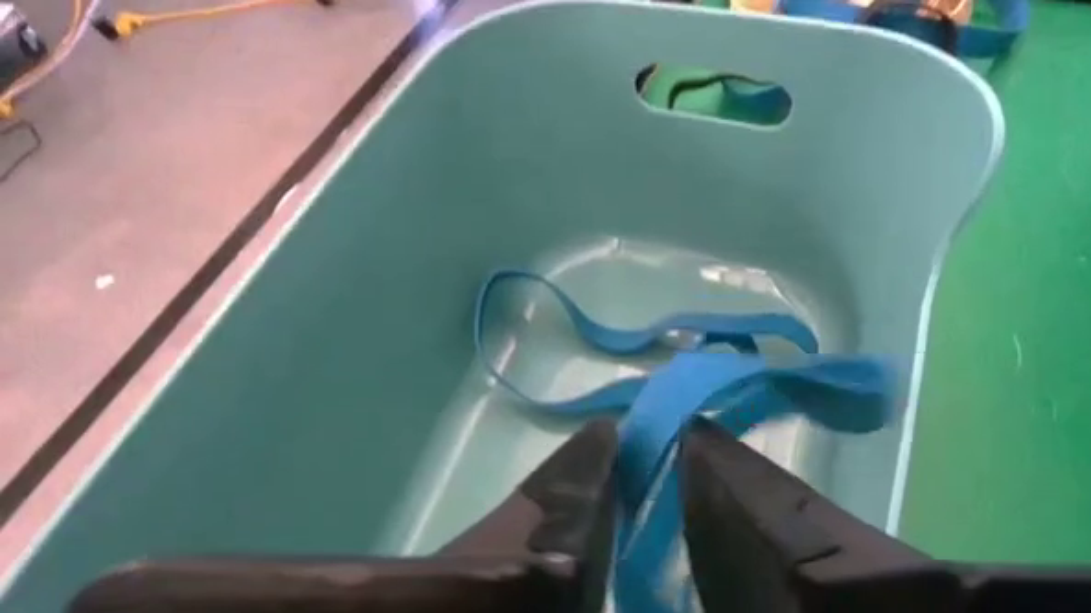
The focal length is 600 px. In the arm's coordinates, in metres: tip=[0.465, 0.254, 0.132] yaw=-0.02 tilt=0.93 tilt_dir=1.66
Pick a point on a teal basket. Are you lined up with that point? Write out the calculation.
Teal basket: at (328, 440)
Going straight down, the gripper lands at: (675, 580)
Gap right in the image ≈ -0.113 m
Gap up in the image ≈ 0.037 m
Image right, in the arm's axes = (cos(yaw), sin(yaw)) = (cos(-0.02), sin(-0.02)) = (1.000, -0.020)
Image up, in the arm's axes = (-sin(yaw), cos(yaw)) = (0.020, 1.000)
Move = gap right × image right + gap up × image up = -0.113 × (1.000, -0.020) + 0.037 × (0.020, 1.000) = (-0.112, 0.039) m
Goal = tip + move = (0.465, 0.254) + (-0.112, 0.039) = (0.353, 0.293) m
Length of the move = √((-0.112)² + 0.039²) = 0.119 m
Lined up (within 0.02 m)? 0.119 ≥ 0.02, so no
